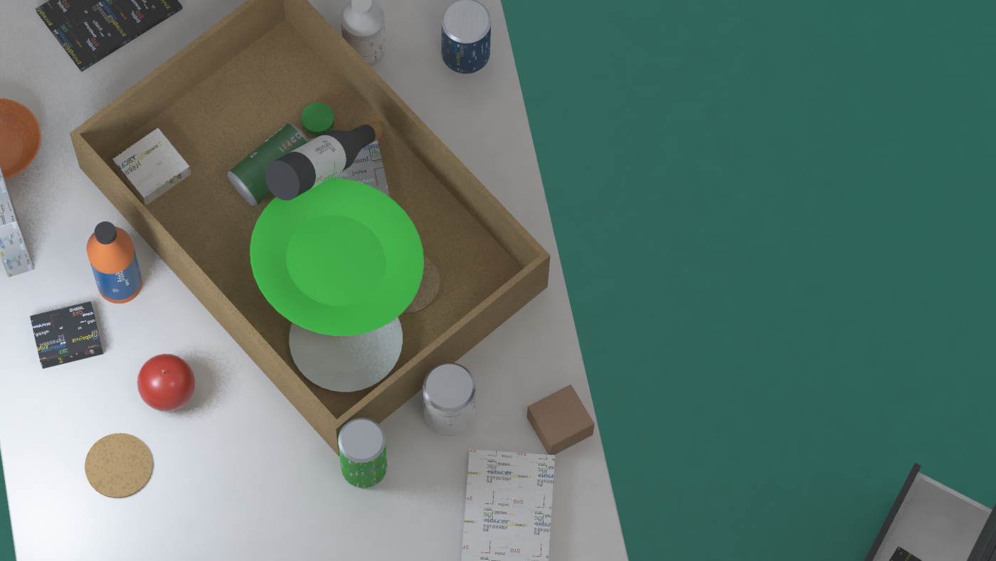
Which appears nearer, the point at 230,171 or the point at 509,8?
the point at 230,171

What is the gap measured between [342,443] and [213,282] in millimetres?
370

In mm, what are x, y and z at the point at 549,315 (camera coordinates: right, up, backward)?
(75, -52, -4079)

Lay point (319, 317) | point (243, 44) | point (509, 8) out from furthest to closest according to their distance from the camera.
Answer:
point (509, 8) > point (243, 44) > point (319, 317)

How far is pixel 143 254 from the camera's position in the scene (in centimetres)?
410.4

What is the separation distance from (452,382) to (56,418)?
57.9 centimetres

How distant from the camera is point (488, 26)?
13.565 ft

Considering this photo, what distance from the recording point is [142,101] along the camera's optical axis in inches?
161.94

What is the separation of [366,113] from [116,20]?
1.350 feet

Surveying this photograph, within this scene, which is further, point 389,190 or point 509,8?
point 509,8

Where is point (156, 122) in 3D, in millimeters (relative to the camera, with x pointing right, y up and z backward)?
(-513, 236, -4182)

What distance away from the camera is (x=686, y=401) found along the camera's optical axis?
16.488 ft

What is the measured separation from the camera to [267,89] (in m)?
4.206

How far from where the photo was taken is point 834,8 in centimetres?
533.3

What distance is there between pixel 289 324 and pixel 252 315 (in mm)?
57

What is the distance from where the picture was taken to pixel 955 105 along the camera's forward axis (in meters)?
5.259

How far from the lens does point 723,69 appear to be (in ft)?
17.321

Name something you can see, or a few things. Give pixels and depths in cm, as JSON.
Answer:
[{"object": "book", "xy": [102, 24], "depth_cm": 423.5}, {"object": "bottle", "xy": [114, 263], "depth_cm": 394.6}]
